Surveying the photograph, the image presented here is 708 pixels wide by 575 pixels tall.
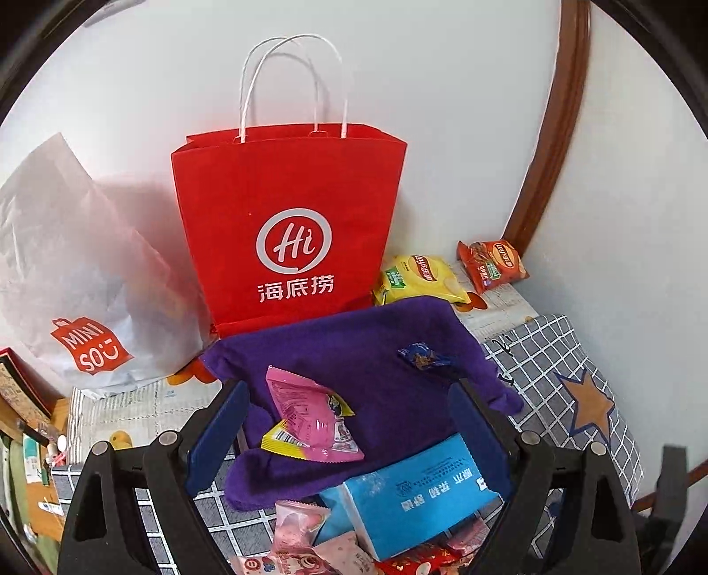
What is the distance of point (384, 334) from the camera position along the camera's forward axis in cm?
39.8

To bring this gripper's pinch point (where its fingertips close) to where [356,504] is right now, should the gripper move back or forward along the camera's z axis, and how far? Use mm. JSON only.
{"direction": "forward", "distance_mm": 58}

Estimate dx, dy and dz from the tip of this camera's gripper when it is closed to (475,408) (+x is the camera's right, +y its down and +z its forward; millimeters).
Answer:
(45, 0, -47)

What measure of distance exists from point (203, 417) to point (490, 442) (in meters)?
0.093

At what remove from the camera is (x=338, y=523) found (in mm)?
212

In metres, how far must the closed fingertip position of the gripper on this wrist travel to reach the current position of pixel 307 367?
0.228

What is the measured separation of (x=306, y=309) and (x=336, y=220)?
13.2 centimetres

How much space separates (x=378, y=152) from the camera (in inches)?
9.28

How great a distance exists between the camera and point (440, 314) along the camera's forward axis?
40.6 centimetres

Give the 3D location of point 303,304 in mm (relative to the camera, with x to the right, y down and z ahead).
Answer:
(-60, -5, 352)

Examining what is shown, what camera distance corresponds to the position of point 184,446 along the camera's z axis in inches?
2.45

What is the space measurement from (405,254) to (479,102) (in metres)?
0.331

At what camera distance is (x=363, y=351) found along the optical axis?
0.374 meters

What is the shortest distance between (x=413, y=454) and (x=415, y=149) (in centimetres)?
41.5

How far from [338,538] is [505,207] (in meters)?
0.695

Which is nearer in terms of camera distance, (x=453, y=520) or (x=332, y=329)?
(x=453, y=520)

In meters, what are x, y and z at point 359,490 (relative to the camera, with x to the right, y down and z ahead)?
(0.009, 0.158, 0.198)

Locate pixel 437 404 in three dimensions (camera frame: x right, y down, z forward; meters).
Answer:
(0.113, 0.123, 0.320)

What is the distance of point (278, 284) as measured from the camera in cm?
31.8

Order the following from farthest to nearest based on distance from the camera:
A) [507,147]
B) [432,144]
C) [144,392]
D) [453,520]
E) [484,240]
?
1. [484,240]
2. [507,147]
3. [432,144]
4. [144,392]
5. [453,520]

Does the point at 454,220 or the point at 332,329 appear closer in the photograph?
the point at 332,329

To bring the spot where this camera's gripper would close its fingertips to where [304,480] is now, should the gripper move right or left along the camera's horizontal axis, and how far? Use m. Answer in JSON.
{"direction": "left", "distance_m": 0.044}

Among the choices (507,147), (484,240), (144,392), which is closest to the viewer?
(144,392)

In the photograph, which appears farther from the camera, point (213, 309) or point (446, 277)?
point (446, 277)

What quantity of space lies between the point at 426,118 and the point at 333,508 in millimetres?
520

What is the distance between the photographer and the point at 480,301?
1.639 feet

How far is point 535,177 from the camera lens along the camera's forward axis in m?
0.474
